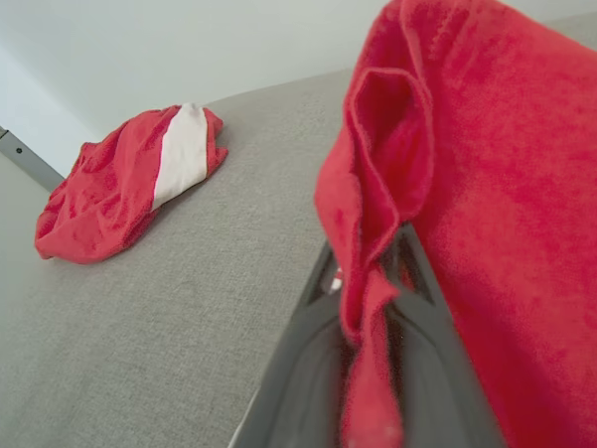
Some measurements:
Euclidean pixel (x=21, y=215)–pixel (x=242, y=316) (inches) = 41.9
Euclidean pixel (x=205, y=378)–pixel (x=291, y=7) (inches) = 21.3
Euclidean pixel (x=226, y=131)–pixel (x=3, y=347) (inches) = 10.2
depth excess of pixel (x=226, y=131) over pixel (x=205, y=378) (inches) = 9.0
